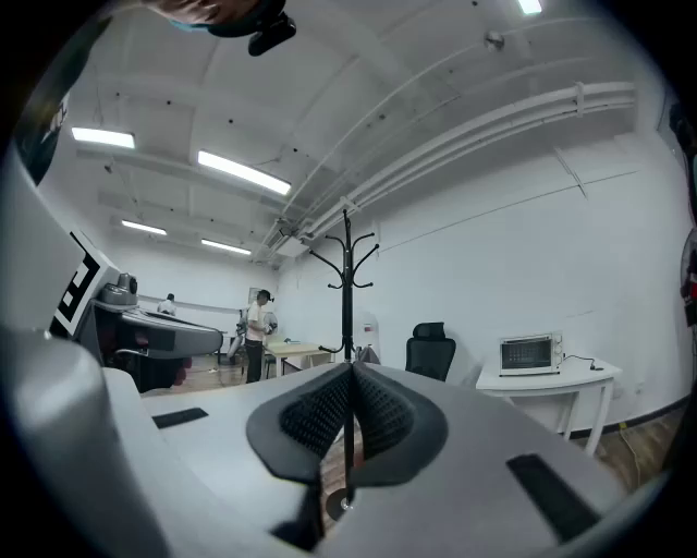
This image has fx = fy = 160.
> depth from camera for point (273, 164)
233 cm from the camera.
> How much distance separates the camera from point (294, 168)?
248 cm.
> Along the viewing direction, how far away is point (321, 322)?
Roughly 331 cm from the viewpoint.
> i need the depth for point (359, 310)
The camera is 220 cm from point (359, 310).
